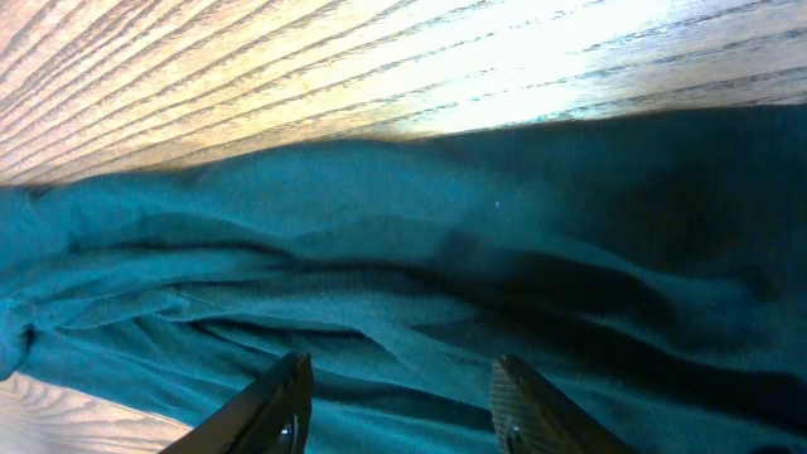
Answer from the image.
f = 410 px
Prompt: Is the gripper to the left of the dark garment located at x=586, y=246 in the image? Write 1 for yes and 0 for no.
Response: 1

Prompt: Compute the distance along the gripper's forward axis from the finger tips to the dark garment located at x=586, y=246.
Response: Around 4.0 centimetres to go.

